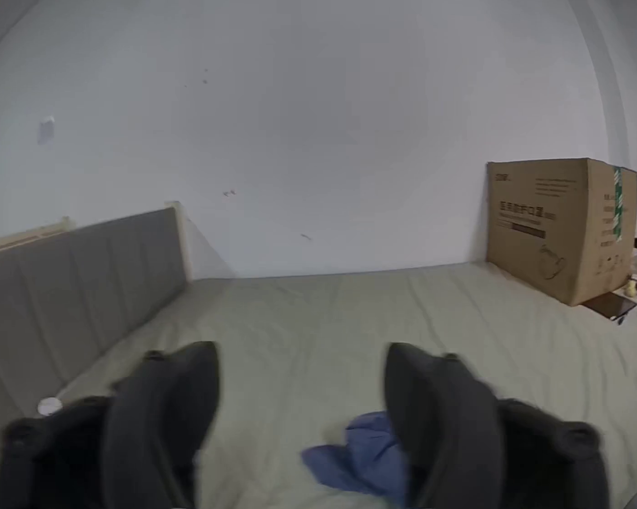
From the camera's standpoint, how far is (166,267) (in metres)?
0.938

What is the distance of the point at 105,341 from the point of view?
55.2 cm

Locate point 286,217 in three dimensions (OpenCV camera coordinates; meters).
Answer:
(-0.139, -0.165, 1.125)

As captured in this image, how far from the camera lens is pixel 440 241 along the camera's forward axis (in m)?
1.165

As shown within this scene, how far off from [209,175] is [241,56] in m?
0.589

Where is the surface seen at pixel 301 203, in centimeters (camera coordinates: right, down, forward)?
(-7.4, -22.1, 111.1)

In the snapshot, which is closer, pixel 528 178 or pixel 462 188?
pixel 528 178

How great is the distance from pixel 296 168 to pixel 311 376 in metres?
0.842

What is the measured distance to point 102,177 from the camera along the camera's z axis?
102.5cm

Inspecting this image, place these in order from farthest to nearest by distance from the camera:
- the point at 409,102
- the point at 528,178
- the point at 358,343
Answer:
the point at 409,102, the point at 528,178, the point at 358,343

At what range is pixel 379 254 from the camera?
3.851ft

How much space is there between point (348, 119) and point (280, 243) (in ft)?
2.065

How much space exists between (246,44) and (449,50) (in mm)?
995

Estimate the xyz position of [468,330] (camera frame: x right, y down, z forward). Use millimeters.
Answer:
(410, 213, 617)

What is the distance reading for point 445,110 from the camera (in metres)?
0.995

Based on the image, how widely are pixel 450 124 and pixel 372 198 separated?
0.535 meters

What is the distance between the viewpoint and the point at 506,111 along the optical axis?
3.216ft

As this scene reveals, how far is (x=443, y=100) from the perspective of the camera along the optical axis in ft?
3.216

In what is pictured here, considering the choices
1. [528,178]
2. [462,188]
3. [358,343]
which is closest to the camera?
[358,343]

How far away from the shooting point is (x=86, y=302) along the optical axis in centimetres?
49.6

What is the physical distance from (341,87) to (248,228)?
0.764m

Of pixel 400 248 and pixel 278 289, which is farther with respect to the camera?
pixel 400 248

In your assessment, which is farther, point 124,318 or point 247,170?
point 247,170
